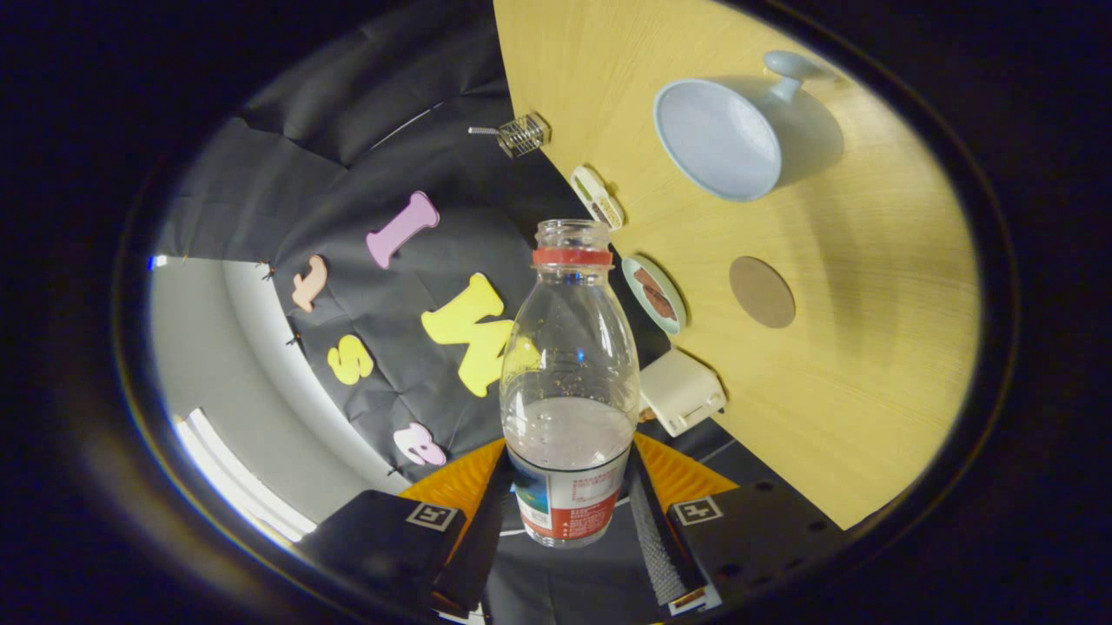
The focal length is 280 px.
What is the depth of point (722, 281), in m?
0.367
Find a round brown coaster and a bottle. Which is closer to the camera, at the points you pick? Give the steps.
Round brown coaster: pixel (762, 292), depth ~ 29.0 cm
Bottle: pixel (569, 391), depth ~ 9.6 cm
Compare the depths: 9.6 < 29.0
Closer to the camera: bottle
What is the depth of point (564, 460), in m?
0.096
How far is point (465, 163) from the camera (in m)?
0.694
